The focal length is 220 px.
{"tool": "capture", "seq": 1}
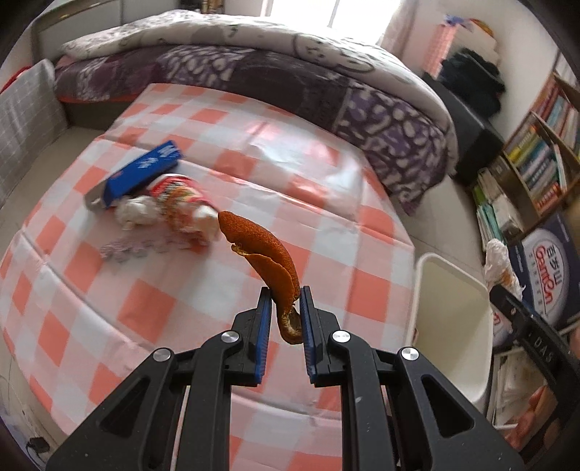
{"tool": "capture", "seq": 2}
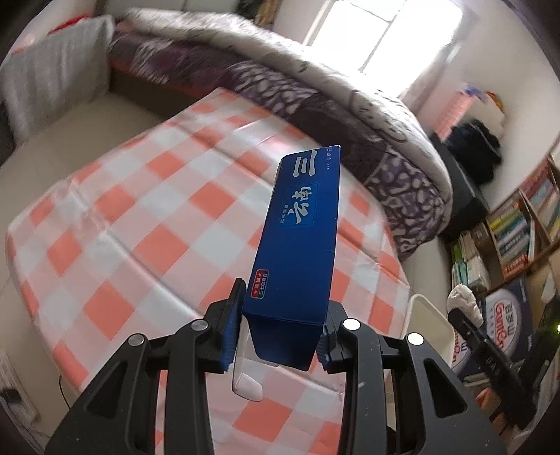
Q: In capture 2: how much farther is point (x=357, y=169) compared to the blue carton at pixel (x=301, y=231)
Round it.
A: About 43 centimetres
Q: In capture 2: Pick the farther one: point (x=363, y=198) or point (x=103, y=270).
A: Point (x=363, y=198)
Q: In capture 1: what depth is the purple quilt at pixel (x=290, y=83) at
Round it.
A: About 40 centimetres
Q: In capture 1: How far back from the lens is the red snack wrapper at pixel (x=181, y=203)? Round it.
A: About 19 centimetres
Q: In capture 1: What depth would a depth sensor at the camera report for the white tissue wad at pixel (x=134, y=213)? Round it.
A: About 21 centimetres
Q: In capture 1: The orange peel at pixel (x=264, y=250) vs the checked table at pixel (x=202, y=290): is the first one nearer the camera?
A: Yes
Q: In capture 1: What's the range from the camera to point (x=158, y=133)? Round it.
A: About 32 centimetres
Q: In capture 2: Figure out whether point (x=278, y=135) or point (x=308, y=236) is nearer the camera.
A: Point (x=308, y=236)
